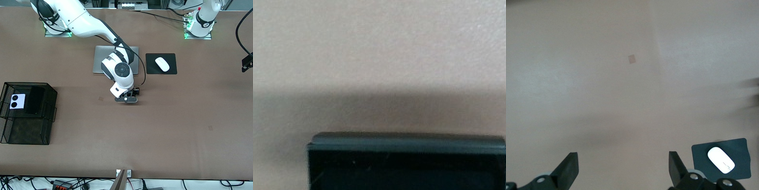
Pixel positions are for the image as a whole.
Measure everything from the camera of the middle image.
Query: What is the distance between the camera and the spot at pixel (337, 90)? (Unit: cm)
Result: 15.4 cm
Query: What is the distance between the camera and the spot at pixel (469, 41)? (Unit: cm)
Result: 14.1 cm
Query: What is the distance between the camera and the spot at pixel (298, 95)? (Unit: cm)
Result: 15.8 cm
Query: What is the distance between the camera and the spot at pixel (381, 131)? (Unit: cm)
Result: 15.2 cm
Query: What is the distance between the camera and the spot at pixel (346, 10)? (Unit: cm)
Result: 15.1 cm
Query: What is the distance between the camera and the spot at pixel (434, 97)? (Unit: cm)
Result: 14.5 cm
